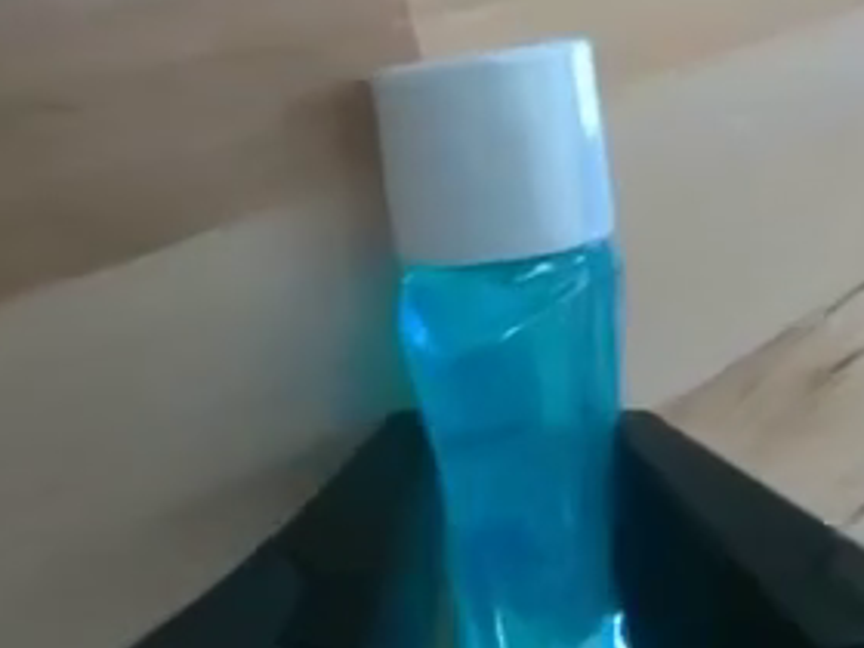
Input: The white cap width?
Output: Roughly 0.7 inches
Input: Find the depth of the white cap.
Output: Roughly 3.1 inches
